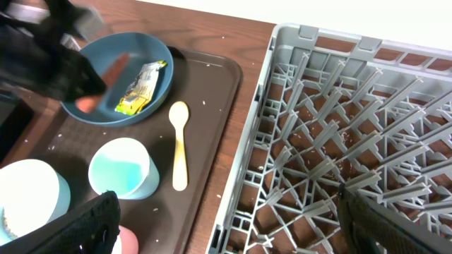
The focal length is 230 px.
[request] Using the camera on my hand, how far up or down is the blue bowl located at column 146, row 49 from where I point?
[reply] Up: 0.8 in
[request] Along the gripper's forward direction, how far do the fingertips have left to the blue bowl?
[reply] 15.7 in
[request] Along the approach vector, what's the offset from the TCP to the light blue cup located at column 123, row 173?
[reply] 7.7 in
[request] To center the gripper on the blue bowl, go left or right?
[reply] Left
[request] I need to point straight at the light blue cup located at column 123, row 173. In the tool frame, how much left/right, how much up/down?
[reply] Left: 5.7 in and down: 4.9 in
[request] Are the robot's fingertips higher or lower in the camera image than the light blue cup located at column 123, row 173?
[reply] Lower
